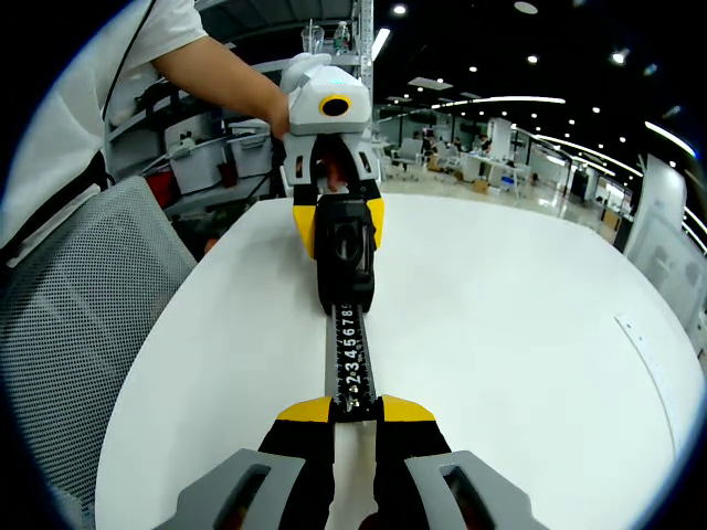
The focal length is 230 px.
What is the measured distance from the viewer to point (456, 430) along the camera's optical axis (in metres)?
0.117

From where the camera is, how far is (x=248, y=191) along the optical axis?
1040mm

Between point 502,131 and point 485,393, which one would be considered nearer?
point 485,393

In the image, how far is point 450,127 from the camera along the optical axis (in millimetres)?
4648

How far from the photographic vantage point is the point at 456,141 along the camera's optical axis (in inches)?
181.89

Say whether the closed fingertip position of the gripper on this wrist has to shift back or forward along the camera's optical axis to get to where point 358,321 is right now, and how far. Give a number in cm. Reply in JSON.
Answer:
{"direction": "forward", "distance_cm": 4.7}

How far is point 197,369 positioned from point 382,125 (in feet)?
20.095

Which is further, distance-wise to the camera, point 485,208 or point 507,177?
point 507,177

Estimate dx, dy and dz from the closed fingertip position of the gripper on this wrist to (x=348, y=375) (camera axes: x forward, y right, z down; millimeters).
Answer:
(0, -9, -7)

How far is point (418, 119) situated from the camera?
4.702 metres

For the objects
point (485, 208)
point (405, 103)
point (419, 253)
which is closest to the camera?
point (419, 253)

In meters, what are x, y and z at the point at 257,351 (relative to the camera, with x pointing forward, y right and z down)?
(0.169, -0.079, 0.057)

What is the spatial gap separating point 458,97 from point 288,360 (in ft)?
21.432

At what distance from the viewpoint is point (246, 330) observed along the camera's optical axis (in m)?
0.187

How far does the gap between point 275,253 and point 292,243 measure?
0.110ft

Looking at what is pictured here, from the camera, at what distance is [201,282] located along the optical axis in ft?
0.799

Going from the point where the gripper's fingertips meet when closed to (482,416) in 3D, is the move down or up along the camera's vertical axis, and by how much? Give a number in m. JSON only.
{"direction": "down", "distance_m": 0.030}

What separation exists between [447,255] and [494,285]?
0.078 m

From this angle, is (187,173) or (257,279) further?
(187,173)

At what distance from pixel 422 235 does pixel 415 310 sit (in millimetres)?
174

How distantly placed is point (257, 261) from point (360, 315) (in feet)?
0.577

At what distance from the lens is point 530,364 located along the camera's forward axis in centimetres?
14.9

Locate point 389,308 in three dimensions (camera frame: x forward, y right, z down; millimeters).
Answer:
(214, 30, 26)

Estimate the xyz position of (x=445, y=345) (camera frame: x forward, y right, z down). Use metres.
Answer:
(0.176, 0.072, 0.053)

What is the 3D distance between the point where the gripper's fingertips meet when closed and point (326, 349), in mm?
57

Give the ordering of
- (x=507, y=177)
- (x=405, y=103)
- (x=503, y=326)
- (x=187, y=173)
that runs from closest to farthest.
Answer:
(x=503, y=326)
(x=187, y=173)
(x=507, y=177)
(x=405, y=103)

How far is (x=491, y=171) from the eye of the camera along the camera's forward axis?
3.550 meters
